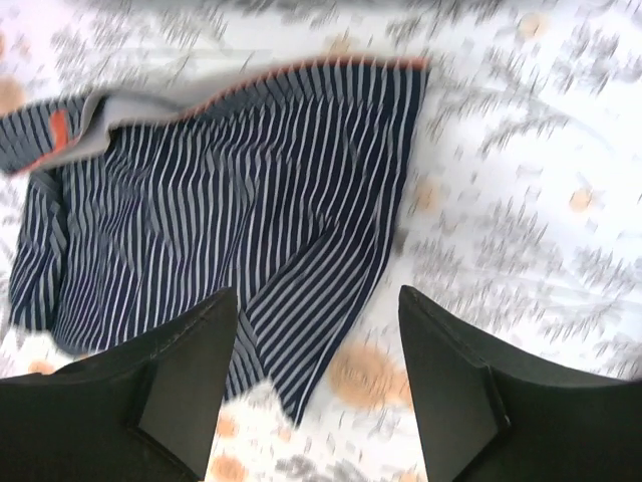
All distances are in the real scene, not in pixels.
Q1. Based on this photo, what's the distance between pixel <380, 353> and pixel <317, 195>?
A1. About 10.6 cm

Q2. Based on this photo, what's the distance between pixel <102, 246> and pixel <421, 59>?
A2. About 25.6 cm

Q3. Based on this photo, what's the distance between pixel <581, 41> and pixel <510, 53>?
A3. About 3.1 cm

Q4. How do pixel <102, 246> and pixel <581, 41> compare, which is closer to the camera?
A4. Pixel <581, 41>

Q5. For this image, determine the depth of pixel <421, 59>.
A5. About 20.8 cm

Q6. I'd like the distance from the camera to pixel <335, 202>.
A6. About 23.3 cm

